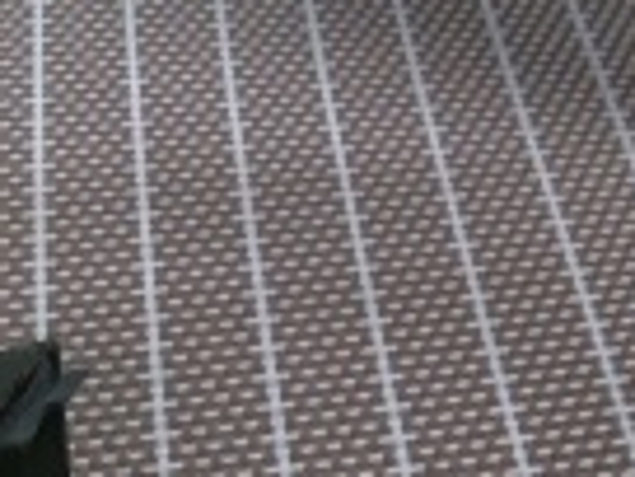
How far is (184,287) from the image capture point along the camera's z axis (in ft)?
0.40

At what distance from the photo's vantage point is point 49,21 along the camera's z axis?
14.9cm

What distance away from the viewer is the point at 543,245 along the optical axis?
0.13 m

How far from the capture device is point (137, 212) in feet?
0.42

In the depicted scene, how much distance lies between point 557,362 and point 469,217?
0.90 inches

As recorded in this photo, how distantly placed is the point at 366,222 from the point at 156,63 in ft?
0.13

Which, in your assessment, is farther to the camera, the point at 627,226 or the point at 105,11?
the point at 105,11

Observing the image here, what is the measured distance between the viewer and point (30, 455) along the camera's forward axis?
0.261 feet

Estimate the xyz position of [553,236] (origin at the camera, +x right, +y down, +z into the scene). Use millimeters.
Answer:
(30, 0, 128)

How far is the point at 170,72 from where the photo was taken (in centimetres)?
14.4

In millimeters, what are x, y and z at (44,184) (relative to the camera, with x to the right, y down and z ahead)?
(-35, -7, 132)

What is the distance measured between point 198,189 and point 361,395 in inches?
1.41

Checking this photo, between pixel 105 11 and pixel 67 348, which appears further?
pixel 105 11

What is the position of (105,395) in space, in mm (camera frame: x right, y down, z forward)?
(-24, 18, 114)

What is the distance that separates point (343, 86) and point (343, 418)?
0.05m

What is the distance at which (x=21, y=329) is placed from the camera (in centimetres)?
11.9

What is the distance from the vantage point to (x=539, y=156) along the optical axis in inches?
5.33

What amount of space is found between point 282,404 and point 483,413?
2.3 cm

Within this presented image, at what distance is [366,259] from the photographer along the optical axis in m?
0.12
